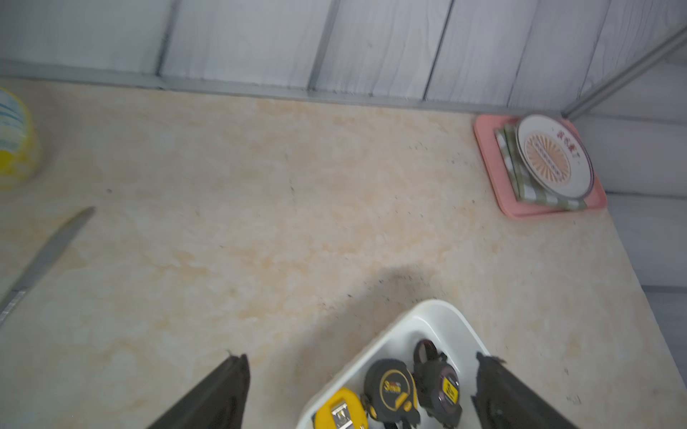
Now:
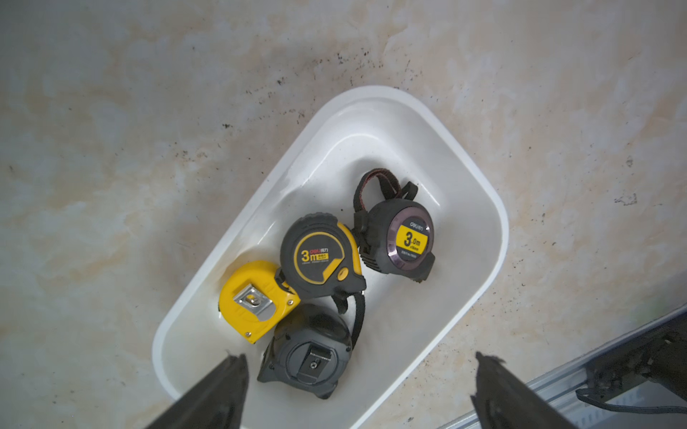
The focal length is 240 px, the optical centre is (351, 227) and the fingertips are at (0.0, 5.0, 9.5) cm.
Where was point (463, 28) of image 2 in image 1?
[466, 278]
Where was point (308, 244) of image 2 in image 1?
[389, 377]
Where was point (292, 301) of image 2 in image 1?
[365, 424]
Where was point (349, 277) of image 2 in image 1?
[411, 410]
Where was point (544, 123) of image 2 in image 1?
[511, 334]
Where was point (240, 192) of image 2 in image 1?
[344, 334]
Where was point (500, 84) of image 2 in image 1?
[486, 308]
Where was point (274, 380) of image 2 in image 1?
out of view
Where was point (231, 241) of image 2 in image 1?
[353, 370]
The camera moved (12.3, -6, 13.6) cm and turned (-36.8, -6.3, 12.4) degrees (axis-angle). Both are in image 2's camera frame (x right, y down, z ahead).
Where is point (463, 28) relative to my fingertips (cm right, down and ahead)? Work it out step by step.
In image 1: (466, 278)
Lens distortion: small, but non-square pixels can throw off triangulation
Estimated depth ≈ 18.8 cm
Right of the camera ≈ 8.7 cm
Down from the camera ≈ -14.6 cm
Offset = (right, down, depth) − fingertips = (8.7, -14.6, 18.8) − (0.0, 5.0, 9.5) = (8.7, -19.6, 9.3) cm
Between the fingers? no
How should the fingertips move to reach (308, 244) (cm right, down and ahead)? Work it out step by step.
In image 1: (389, 377)
Lens distortion: small
Without the rotation = (389, 377) rotated by (36.8, 6.3, -12.4) degrees = (422, 197)
Disparity in x = 422 − 308 = 114 px
Pixels from centre = 422 − 351 = 71 px
Depth = (focal length × move right − pixels from centre × move ahead) ÷ disparity = (240 × 12.3 − 71 × 13.6) ÷ 114 = (2952 − 965.6) ÷ 114 = 1986.4 ÷ 114 = 17.4 cm
Right of the camera = (x − centre x) × depth ÷ focal length = (308 − 351) × 17.4 ÷ 240 = -3.1 cm
Down from the camera = (y − centre y) × depth ÷ focal length = (244 − 227) × 17.4 ÷ 240 = 1.2 cm
Offset = (right, down, depth) − fingertips = (-3.1, 1.2, 17.4) − (0.0, 5.0, 9.5) = (-3.1, -3.8, 7.9) cm
Between the fingers? no
